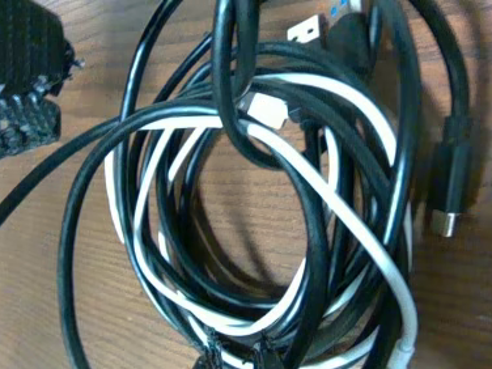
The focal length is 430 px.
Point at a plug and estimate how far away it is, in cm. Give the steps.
Pixel: (452, 157)
Edge pixels: (441, 236), (458, 116)
Span in the image = √((458 − 441)² + (236 − 116)²) = 121 px
Real span ≈ 3.2 cm
Distance = focal length × real span ÷ span in the image = 430 × 3.2 ÷ 121 = 11.4 cm
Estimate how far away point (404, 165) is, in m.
0.097
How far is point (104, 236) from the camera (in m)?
0.222
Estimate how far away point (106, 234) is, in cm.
22.1
